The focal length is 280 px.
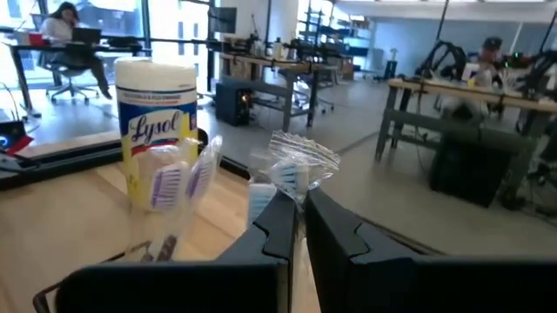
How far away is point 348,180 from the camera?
7.772 ft

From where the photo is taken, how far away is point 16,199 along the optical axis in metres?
0.404

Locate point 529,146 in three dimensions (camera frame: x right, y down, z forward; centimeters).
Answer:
(173.7, -4.7, 191.5)

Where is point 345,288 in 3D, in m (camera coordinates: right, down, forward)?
(0.015, 0.030, 0.063)

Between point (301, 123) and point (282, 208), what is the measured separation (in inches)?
141.06

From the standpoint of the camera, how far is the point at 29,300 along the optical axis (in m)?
0.265

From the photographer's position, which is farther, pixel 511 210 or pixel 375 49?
pixel 375 49

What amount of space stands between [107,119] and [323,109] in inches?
113.74

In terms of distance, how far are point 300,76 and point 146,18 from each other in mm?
2225

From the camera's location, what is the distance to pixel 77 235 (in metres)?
0.351

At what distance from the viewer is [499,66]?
7.297 ft

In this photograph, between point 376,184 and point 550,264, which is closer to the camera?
point 550,264

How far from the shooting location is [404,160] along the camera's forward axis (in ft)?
9.581

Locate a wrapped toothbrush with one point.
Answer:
[296, 169]

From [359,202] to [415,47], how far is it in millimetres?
3326

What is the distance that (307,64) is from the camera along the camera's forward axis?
10.404 feet

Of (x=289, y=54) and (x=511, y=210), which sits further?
(x=289, y=54)

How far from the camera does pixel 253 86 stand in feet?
10.789
